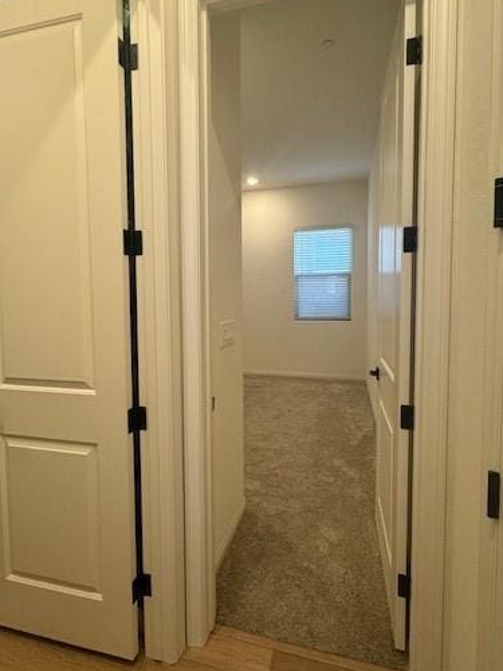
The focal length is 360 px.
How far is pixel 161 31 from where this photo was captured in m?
1.15

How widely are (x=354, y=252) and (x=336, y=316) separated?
3.20 ft

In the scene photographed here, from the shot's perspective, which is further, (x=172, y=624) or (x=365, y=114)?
(x=365, y=114)

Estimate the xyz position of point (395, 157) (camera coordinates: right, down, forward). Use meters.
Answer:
(0.59, -0.74, 1.44)

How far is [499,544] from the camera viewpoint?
87 centimetres

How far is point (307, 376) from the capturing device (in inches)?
223

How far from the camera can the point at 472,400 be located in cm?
101

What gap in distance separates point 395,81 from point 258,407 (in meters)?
3.57

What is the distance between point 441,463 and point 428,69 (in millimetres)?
1243

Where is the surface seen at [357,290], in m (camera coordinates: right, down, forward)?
(1.58, -0.68, 5.34)

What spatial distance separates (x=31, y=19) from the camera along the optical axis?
1.21m

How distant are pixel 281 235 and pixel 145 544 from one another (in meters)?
4.86

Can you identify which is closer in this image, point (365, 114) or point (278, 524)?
point (278, 524)

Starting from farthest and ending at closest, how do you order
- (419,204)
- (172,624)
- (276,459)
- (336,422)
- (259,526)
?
(336,422) → (276,459) → (259,526) → (172,624) → (419,204)

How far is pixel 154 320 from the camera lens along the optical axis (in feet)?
4.22

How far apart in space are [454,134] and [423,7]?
450 mm

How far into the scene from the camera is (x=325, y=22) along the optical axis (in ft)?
6.44

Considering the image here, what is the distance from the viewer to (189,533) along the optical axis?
4.71 feet

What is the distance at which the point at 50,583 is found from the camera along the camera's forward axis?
1485 mm

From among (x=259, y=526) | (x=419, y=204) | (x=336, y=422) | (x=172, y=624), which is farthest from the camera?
(x=336, y=422)

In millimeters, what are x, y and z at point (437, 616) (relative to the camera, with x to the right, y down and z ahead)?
(609, 910, 1248)

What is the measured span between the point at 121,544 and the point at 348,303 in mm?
4649
